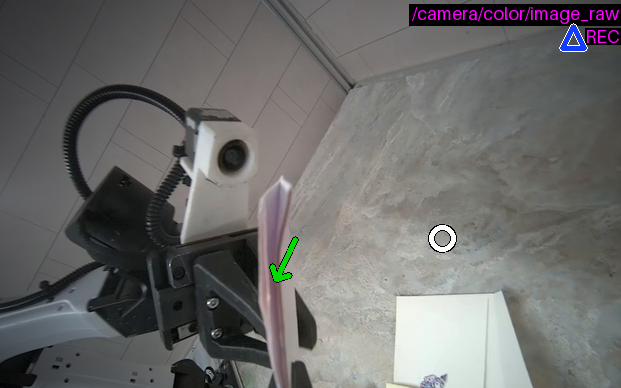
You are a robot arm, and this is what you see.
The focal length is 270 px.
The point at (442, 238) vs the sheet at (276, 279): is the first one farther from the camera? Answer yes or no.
yes

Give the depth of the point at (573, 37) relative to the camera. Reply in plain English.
407 mm or so.

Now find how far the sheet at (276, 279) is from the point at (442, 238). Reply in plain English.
Around 351 mm, point to point.

